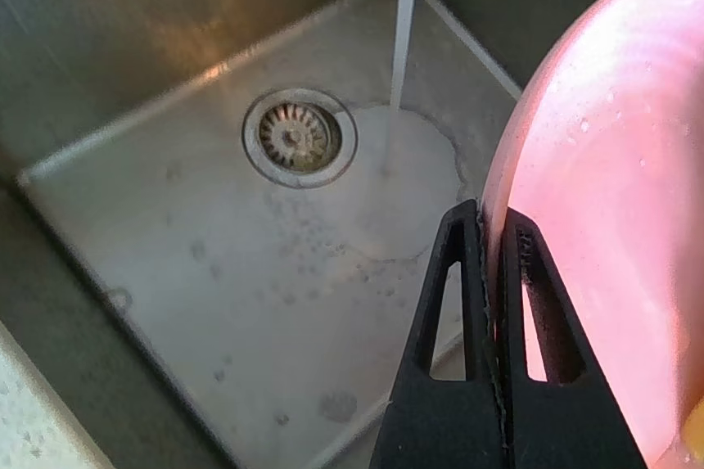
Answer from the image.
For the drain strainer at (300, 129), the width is 4.5 inches.
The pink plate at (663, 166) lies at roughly 7.8 inches from the camera.
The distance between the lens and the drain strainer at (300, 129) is 22.3 inches.
